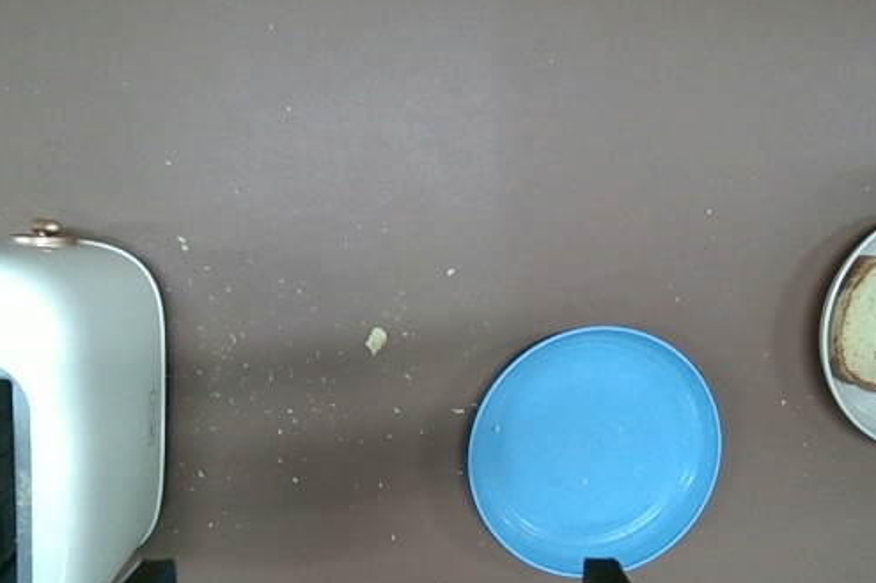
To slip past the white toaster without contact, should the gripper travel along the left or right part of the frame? Right.
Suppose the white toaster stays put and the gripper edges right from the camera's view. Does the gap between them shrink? No.
